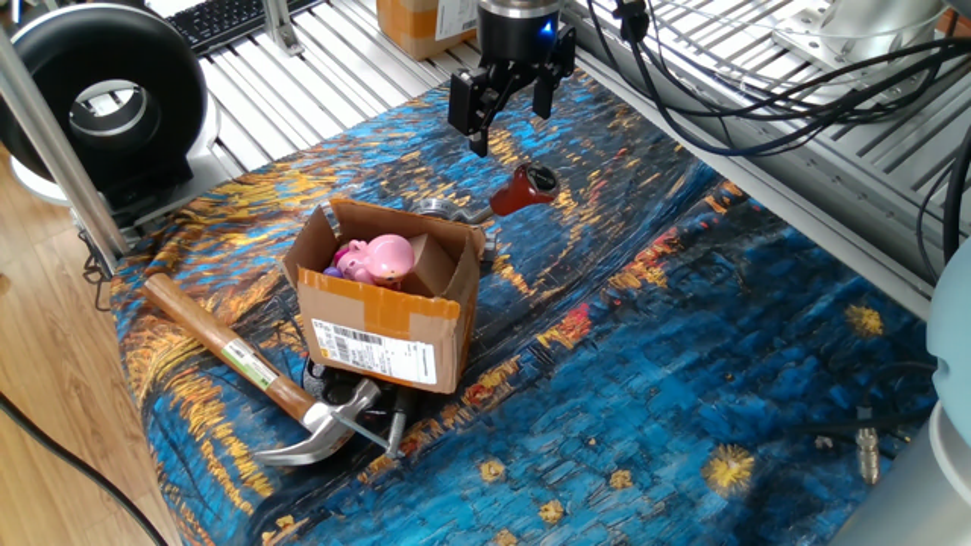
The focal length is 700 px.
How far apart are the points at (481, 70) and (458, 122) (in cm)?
5.4
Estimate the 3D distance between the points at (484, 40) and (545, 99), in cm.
12.9
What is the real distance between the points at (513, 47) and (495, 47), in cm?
1.7
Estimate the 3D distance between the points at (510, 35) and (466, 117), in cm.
8.7
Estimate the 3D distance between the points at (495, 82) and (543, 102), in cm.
10.2
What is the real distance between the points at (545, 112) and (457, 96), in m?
0.135
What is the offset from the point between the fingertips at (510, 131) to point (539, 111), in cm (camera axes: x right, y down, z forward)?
3.2, -2.5, 1.6
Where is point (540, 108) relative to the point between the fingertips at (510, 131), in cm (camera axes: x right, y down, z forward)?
3.3, -2.7, 1.1
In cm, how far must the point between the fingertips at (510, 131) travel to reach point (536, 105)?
4.4
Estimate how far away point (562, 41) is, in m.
0.697
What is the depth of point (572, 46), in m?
0.704
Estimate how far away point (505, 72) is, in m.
0.659
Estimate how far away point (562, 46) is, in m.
0.695
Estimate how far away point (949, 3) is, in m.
0.365
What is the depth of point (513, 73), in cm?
65.9
